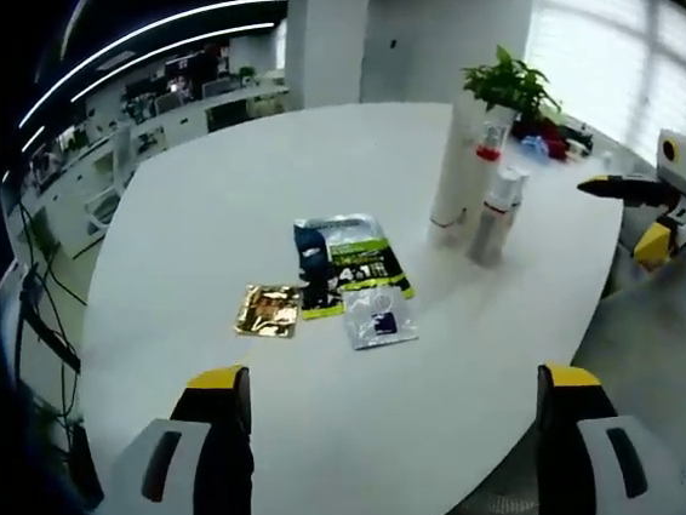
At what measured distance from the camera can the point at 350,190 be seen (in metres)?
0.426

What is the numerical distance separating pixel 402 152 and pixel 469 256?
369 mm

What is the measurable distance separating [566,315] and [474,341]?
0.144 metres

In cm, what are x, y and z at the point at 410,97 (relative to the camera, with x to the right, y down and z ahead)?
(71.3, -188.8, 251.8)

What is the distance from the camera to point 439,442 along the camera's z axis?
0.499ft

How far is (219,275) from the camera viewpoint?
0.293 metres

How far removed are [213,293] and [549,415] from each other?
31.1 centimetres

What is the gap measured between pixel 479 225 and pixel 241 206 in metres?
0.360

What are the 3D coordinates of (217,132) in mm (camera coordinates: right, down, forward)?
(-509, -476, 832)

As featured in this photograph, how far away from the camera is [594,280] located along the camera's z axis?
0.825 feet

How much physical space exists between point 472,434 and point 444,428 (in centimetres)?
2.5

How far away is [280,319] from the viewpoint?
248mm

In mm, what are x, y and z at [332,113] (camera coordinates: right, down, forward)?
(-61, -574, 914)

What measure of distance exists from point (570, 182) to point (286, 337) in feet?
2.763

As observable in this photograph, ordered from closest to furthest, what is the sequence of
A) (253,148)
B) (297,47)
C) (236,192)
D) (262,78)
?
(236,192)
(253,148)
(297,47)
(262,78)

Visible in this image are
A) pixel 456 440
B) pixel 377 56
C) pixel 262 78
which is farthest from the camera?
pixel 262 78

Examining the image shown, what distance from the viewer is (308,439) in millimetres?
164

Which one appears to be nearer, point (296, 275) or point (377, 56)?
point (296, 275)

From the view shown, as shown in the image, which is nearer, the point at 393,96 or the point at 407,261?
the point at 407,261

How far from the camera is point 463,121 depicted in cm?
20.7

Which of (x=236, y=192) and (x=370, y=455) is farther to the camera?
(x=236, y=192)

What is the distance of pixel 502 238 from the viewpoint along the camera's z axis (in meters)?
0.283

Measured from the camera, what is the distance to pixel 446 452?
14.5 cm
